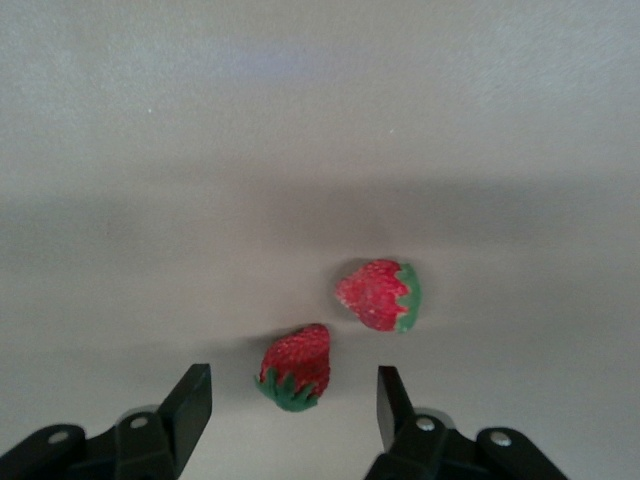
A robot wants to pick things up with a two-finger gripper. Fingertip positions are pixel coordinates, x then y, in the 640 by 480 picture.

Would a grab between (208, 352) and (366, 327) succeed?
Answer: No

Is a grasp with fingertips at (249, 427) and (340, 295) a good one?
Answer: No

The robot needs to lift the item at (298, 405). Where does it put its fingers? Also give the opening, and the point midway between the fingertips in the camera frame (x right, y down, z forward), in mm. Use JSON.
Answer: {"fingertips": [[232, 361], [351, 363]], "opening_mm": 55, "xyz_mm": [-14, 57, 181]}

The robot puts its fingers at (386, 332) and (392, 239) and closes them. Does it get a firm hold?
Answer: Yes

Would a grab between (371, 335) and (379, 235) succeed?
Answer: Yes

